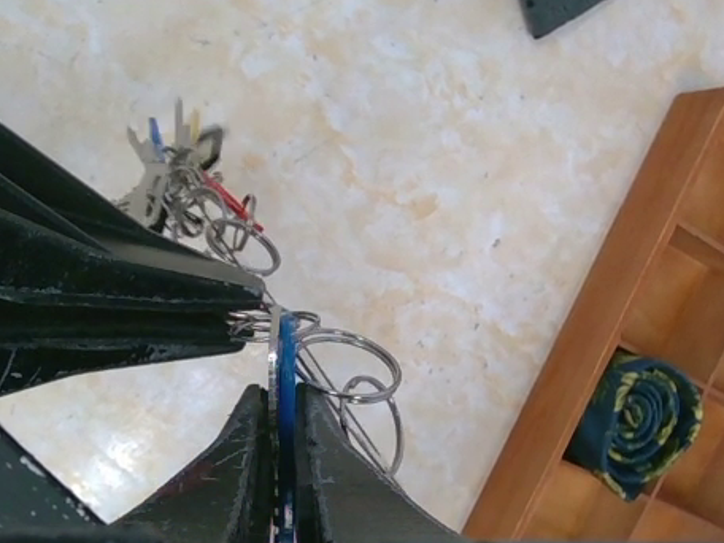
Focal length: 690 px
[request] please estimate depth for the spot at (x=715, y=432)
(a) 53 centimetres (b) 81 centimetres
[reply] (a) 53 centimetres
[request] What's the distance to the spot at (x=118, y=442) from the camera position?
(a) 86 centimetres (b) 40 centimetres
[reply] (b) 40 centimetres
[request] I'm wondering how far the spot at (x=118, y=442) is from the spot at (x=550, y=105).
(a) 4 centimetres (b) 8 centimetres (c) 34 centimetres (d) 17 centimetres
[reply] (c) 34 centimetres
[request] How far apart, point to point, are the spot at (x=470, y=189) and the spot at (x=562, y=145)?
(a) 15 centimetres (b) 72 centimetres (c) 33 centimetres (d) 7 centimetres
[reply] (d) 7 centimetres
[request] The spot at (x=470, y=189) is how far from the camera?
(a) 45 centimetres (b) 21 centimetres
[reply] (a) 45 centimetres
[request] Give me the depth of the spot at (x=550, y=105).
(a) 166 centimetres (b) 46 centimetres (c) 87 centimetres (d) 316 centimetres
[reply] (b) 46 centimetres
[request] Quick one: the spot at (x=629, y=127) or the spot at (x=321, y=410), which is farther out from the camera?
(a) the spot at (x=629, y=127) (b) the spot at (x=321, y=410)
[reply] (a) the spot at (x=629, y=127)
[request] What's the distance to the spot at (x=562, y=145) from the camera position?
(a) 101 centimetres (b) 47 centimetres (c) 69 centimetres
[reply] (b) 47 centimetres
